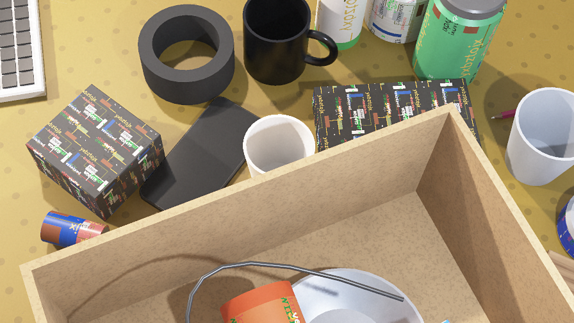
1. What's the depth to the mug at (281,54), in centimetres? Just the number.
85.9
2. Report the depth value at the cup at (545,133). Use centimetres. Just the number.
87.7
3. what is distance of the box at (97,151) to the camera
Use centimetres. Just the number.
80.1
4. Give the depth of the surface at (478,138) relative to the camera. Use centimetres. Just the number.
85.0
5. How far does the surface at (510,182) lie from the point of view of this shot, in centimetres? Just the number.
86.6
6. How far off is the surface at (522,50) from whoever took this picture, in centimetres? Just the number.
95.1
